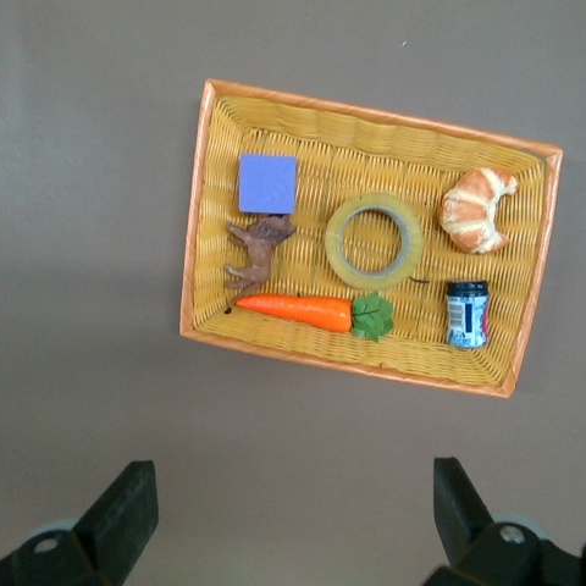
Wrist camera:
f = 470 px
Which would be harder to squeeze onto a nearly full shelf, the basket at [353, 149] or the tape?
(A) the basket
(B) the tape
A

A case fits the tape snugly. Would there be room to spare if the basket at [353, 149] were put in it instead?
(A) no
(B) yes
A

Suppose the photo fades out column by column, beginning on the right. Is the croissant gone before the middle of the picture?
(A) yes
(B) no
A

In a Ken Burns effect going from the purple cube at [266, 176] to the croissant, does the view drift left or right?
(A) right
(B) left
A

